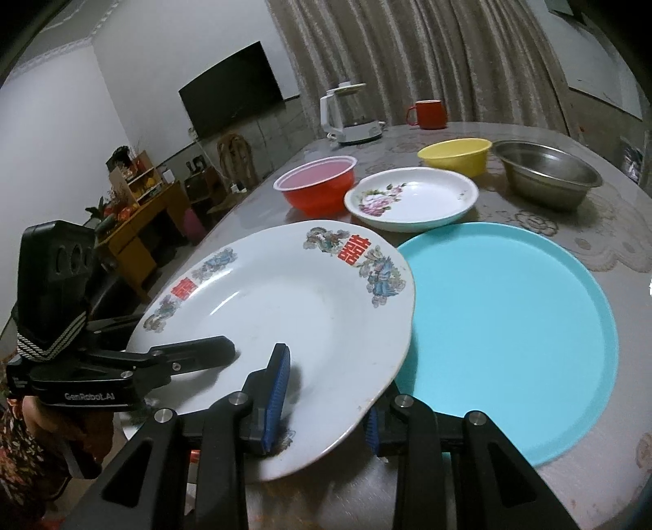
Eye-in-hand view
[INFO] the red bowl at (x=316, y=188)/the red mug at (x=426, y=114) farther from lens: the red mug
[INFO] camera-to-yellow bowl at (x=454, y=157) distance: 25.3 centimeters
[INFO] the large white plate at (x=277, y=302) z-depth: 17.3 centimeters
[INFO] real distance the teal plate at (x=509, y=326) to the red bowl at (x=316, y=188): 24.6 centimeters
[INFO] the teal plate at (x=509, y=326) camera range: 13.1 centimeters
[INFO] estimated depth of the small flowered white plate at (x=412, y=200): 27.9 centimeters
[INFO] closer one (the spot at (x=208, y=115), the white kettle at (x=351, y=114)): the white kettle at (x=351, y=114)
